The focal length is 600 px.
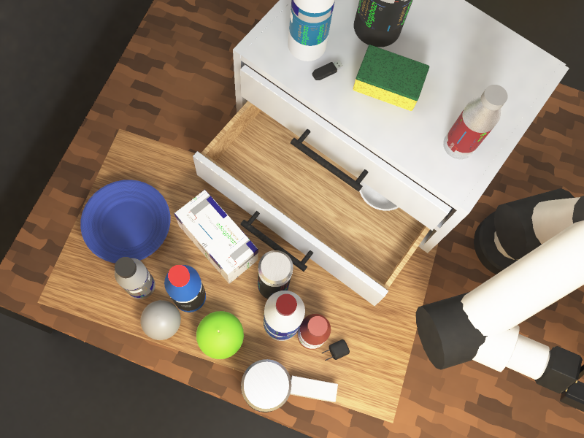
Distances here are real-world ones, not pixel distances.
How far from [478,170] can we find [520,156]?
1.007 feet

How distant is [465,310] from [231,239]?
0.383 m

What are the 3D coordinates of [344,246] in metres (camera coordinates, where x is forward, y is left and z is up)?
(1.041, -0.091, -0.048)

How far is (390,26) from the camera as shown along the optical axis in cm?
89.1

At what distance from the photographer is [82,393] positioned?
1.637m

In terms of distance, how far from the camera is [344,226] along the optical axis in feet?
3.453

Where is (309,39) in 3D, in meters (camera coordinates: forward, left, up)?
(0.871, -0.026, 0.261)

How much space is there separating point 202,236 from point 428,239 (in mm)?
384

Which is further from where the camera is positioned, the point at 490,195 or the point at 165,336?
the point at 490,195

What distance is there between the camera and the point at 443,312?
82.9 cm

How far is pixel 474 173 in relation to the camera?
879 millimetres

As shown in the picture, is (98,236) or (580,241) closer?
(580,241)

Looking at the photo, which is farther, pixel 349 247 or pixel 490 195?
pixel 490 195

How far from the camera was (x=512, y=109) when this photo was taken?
917 mm

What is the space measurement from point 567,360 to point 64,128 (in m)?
1.077

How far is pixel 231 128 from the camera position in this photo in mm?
1038

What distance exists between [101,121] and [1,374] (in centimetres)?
91.9

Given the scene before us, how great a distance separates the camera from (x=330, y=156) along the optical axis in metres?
0.975

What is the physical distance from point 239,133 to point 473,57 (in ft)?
1.382

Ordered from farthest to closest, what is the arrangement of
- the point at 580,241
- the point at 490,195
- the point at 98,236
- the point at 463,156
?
the point at 490,195 > the point at 98,236 > the point at 463,156 > the point at 580,241

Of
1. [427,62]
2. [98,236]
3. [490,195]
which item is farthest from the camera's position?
[490,195]

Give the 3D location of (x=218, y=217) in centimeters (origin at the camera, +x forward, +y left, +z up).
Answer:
(98.8, 12.1, 0.3)

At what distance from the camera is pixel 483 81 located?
3.053 ft
